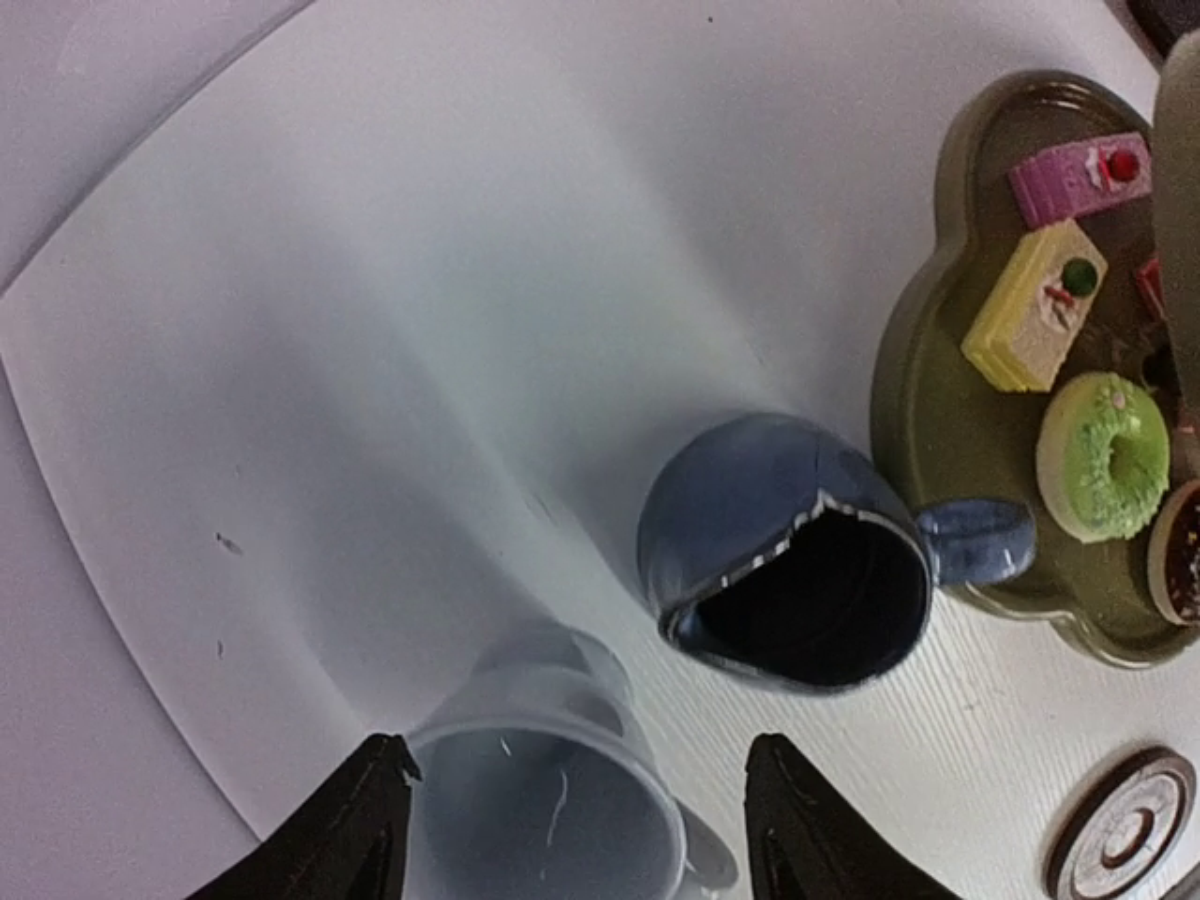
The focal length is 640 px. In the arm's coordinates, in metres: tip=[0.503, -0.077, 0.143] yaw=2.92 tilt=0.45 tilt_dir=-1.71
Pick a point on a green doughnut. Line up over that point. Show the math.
Green doughnut: pixel (1107, 441)
Spot straight below the gripper: (597, 581)
Error right in the image ≈ 0.196 m
Error up in the image ≈ 0.052 m
Image right, in the arm's axes = (cos(yaw), sin(yaw)) = (cos(2.92), sin(2.92)) = (-0.976, 0.220)
Image up, in the arm's axes = (-sin(yaw), cos(yaw)) = (-0.220, -0.976)
Move = error right * image right + error up * image up = 0.196 * (-0.976, 0.220) + 0.052 * (-0.220, -0.976) = (-0.203, -0.008) m
Target = tip + move = (0.503, -0.077) + (-0.203, -0.008) = (0.300, -0.085) m
Length of the move = sqrt((-0.203)^2 + (-0.008)^2) = 0.203 m
Already lined up (within 0.02 m)? 0.203 >= 0.02, so no
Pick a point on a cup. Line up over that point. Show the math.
Cup: pixel (764, 539)
Spot straight below the gripper: (597, 581)
Error right in the image ≈ 0.042 m
Error up in the image ≈ 0.029 m
Image right, in the arm's axes = (cos(yaw), sin(yaw)) = (cos(2.92), sin(2.92)) = (-0.976, 0.220)
Image up, in the arm's axes = (-sin(yaw), cos(yaw)) = (-0.220, -0.976)
Move = error right * image right + error up * image up = 0.042 * (-0.976, 0.220) + 0.029 * (-0.220, -0.976) = (-0.047, -0.019) m
Target = tip + move = (0.503, -0.077) + (-0.047, -0.019) = (0.456, -0.096) m
Length of the move = sqrt((-0.047)^2 + (-0.019)^2) = 0.051 m
Already lined up (within 0.02 m)? 0.051 >= 0.02, so no
